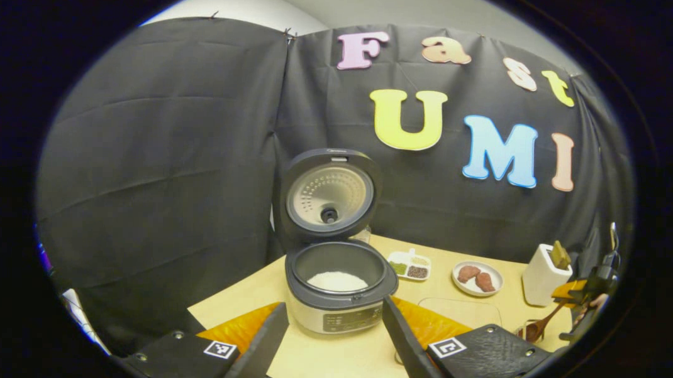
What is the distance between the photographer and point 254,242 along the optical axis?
1.032 meters

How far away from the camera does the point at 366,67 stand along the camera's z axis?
879 mm

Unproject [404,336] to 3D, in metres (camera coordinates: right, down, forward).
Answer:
(0.037, 0.088, 0.074)

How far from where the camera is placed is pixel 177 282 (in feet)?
2.088

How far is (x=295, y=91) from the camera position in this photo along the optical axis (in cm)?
104.2

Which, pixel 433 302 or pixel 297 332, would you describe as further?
pixel 433 302

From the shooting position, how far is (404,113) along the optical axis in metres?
0.850

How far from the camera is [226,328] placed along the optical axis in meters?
0.076

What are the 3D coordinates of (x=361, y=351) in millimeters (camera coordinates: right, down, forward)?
(57, 407, 304)

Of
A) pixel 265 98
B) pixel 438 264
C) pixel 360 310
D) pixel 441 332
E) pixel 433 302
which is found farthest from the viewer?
pixel 265 98

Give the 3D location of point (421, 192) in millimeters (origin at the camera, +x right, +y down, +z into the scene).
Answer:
(391, 12, 873)

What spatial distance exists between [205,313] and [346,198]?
21.40 inches

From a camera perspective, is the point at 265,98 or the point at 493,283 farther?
the point at 265,98

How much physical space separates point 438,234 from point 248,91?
50.67 inches

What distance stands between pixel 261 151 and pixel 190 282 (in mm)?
881

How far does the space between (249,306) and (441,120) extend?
3.561 ft

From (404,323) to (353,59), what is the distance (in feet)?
3.997

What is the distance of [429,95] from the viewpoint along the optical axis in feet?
2.564

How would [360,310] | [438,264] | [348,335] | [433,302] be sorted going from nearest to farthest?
1. [360,310]
2. [348,335]
3. [433,302]
4. [438,264]

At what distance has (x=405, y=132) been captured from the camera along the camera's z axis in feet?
2.818

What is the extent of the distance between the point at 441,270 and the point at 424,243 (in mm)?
253

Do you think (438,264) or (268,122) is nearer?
(438,264)

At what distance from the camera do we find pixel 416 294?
20.51 inches
